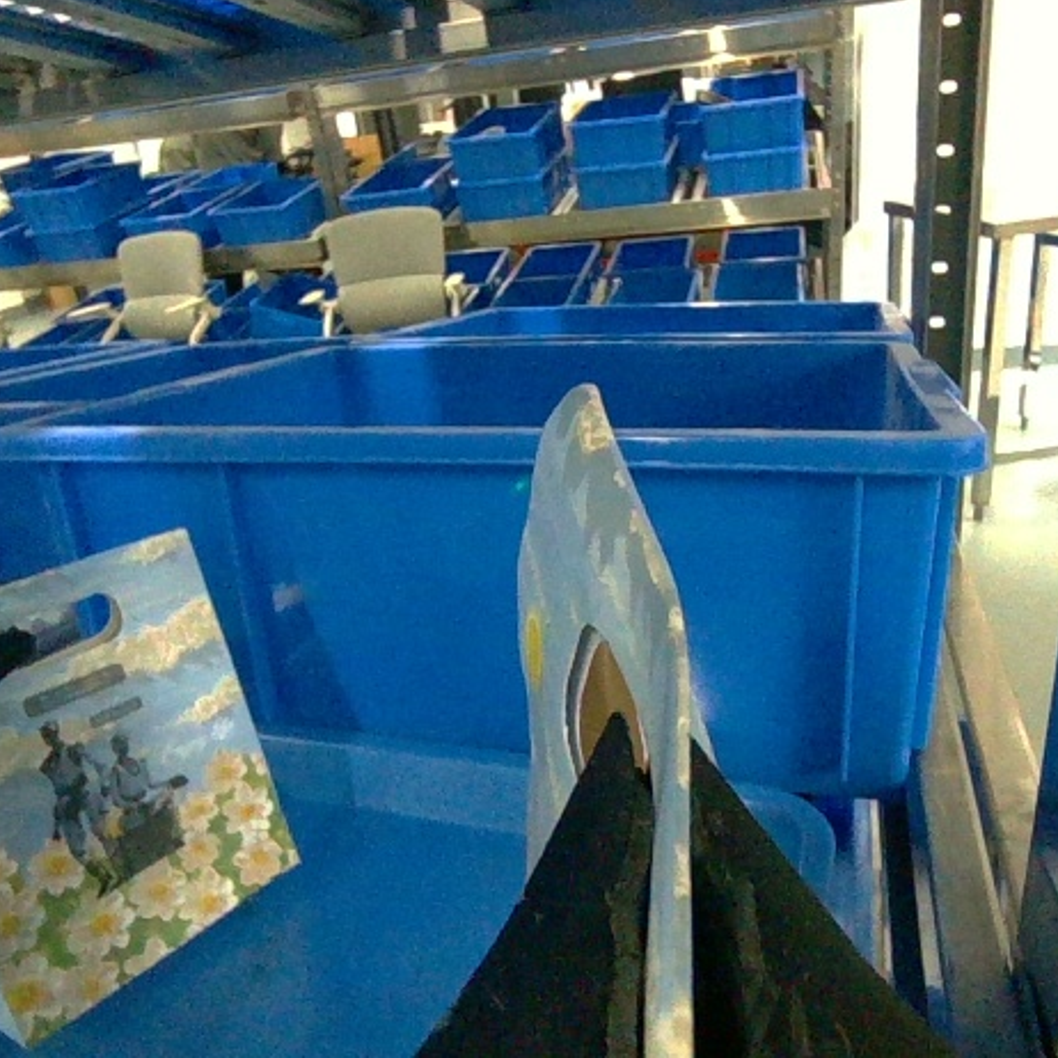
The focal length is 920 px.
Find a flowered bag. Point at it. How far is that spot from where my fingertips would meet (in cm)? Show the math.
Where the fingertips would meet: at (640, 735), depth: about 10.1 cm
Flowered bag: at (97, 816), depth: about 33.8 cm
Forward = object depth - fingertip depth = 33.8 - 10.1 = 23.7 cm
Right of the fingertips: about -17.9 cm
Down from the fingertips: about 8.4 cm
Straight-line distance = sqrt(forward^2 + right^2 + down^2) = sqrt(23.7^2 + (-17.9)^2 + 8.4^2) = 30.9 cm
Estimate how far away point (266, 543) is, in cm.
45.0
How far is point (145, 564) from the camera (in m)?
0.362
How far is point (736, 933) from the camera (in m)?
0.068
